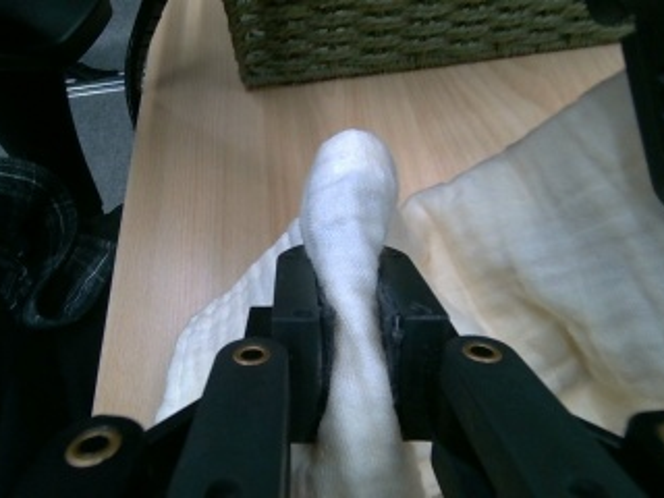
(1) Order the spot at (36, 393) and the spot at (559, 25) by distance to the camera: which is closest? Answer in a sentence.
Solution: The spot at (36, 393) is nearer.
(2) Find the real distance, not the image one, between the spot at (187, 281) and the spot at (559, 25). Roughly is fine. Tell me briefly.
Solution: Estimated: 27 centimeters.
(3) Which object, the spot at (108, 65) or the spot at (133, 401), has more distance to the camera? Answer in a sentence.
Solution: I think the spot at (108, 65).
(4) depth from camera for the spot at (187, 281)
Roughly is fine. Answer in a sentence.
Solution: I'd estimate 22 centimeters.
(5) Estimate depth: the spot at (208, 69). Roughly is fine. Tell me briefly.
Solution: Roughly 31 centimeters from the viewpoint.
